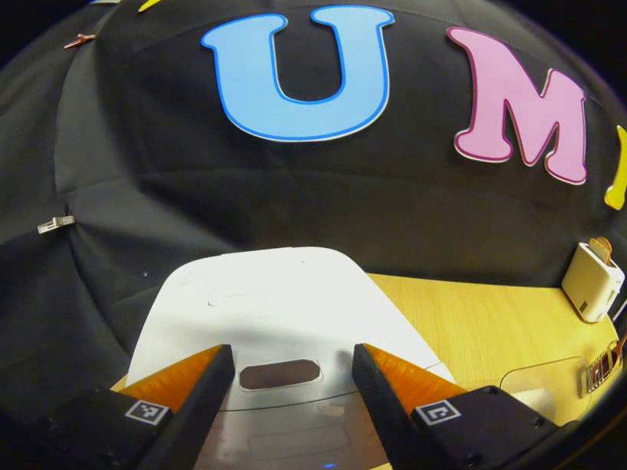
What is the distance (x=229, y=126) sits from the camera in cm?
38.9

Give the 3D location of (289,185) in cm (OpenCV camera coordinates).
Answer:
(-4.4, -10.5, 44.8)

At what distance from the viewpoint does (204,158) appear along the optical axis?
0.439 meters

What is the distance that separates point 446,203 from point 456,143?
127mm

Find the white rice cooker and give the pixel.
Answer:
(271, 304)

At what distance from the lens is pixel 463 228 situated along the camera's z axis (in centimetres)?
42.6

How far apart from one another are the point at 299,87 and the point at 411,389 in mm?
431

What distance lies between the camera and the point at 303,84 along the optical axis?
1.065 feet

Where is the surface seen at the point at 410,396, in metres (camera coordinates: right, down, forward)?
(0.047, 0.082, 0.083)

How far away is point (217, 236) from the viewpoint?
0.585 metres

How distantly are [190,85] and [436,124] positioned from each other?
0.442 meters

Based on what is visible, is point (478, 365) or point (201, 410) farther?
point (478, 365)

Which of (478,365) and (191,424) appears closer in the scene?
(191,424)

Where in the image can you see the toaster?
(592, 292)

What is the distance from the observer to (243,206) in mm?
501

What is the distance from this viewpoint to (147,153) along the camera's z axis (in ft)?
1.483

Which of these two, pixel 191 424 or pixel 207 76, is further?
pixel 207 76

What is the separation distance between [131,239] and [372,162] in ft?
2.041

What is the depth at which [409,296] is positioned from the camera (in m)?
0.509
